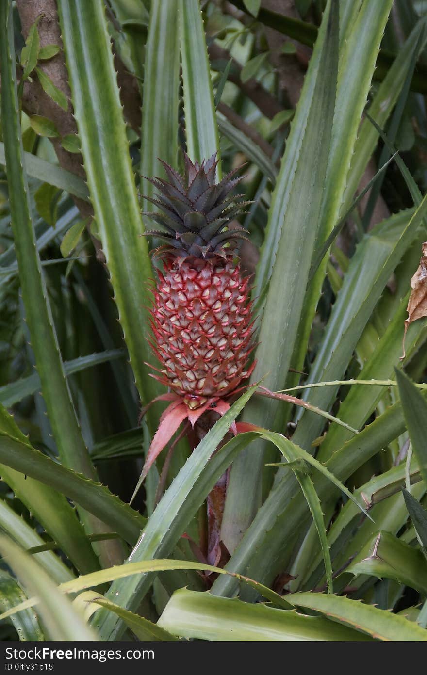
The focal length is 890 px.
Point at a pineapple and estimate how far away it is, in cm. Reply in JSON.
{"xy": [197, 298], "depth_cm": 86.0}
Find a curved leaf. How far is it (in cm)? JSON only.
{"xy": [245, 621], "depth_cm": 73.0}
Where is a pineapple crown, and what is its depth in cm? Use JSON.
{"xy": [196, 211], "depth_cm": 86.5}
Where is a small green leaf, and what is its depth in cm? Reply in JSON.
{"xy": [30, 51], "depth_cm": 100.4}
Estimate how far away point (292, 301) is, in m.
0.857
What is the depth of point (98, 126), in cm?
98.9
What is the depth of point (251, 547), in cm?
82.9
